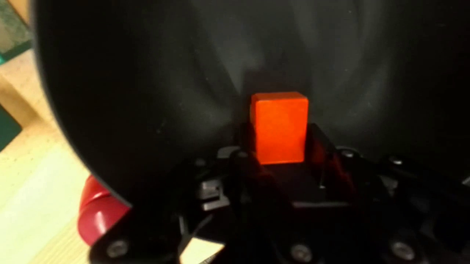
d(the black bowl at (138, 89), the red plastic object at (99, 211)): 71 millimeters
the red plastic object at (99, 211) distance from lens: 146 millimeters
